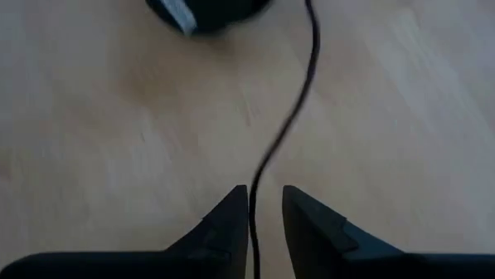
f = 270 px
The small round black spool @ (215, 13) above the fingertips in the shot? Yes.
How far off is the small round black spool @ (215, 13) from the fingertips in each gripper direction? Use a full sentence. Seen from the gripper's frame, the fingertips reach the small round black spool @ (215, 13) by moving 24 millimeters to the left, 73 millimeters up and 59 millimeters forward.
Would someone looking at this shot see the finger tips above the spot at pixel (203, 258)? Yes.
